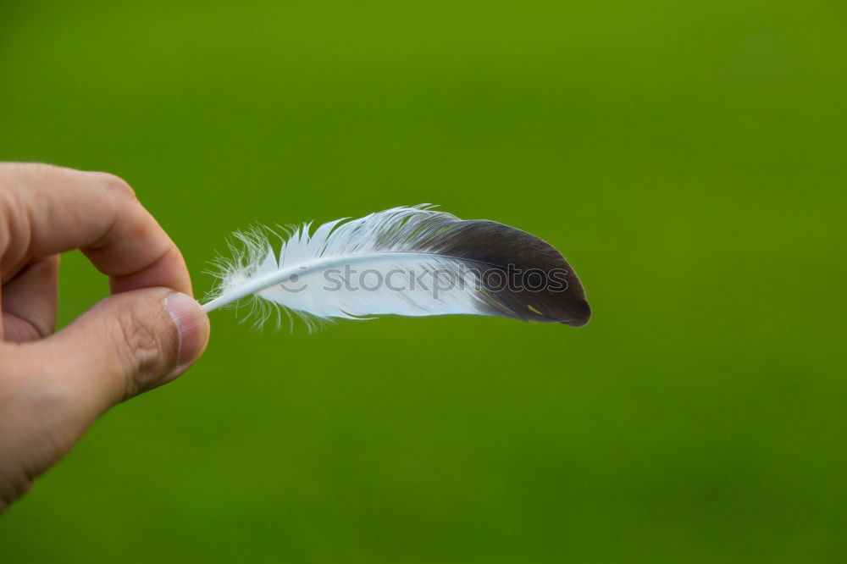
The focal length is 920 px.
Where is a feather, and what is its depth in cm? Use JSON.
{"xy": [403, 269], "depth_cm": 26.0}
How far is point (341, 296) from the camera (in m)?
0.257
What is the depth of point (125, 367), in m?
0.208
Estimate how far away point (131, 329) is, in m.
0.211
